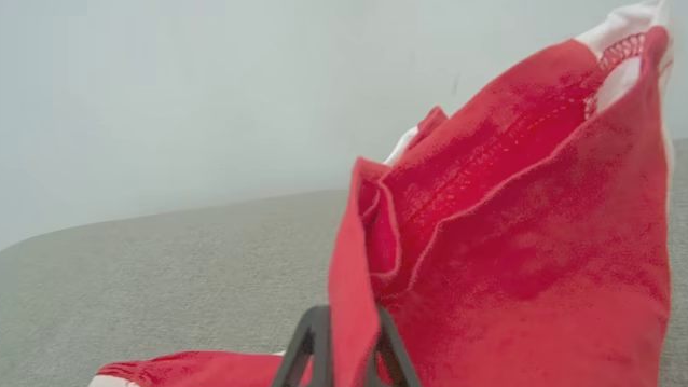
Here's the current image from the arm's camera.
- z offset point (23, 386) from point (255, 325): 6 centimetres
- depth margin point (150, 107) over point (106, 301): 25 centimetres
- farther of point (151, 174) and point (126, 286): Point (151, 174)
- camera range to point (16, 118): 76 centimetres
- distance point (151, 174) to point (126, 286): 33 centimetres
